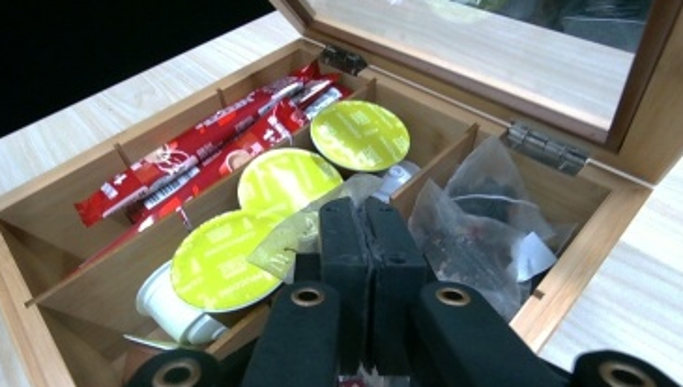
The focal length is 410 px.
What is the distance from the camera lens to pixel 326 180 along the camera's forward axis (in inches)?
8.05

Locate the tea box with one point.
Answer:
(27, 251)

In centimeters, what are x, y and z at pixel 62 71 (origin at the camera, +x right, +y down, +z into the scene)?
(-43.0, -18.8, 60.5)

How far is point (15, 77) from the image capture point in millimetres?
560

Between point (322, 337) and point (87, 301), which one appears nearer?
point (322, 337)

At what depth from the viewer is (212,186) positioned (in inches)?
7.96

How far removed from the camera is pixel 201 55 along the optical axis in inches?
17.33

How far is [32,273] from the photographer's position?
179 millimetres

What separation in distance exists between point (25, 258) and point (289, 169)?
0.438 ft

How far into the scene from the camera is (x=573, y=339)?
8.40 inches

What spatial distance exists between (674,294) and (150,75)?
461 mm

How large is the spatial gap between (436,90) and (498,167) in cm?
6.2

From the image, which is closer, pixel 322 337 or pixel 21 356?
pixel 322 337

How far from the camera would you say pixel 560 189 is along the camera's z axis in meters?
0.20

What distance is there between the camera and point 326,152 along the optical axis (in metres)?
0.21

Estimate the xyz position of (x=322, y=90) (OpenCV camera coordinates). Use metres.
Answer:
(-0.012, -0.063, 0.251)

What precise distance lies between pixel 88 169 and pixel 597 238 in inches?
9.67
